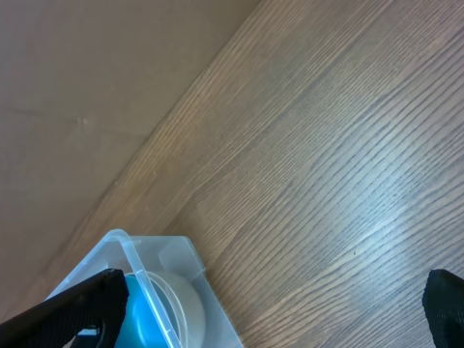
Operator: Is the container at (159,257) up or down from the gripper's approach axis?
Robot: Go down.
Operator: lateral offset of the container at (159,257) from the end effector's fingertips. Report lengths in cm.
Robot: Something like 17.7 cm to the left.
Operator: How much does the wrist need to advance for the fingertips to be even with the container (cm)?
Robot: I'd say 31.7 cm.
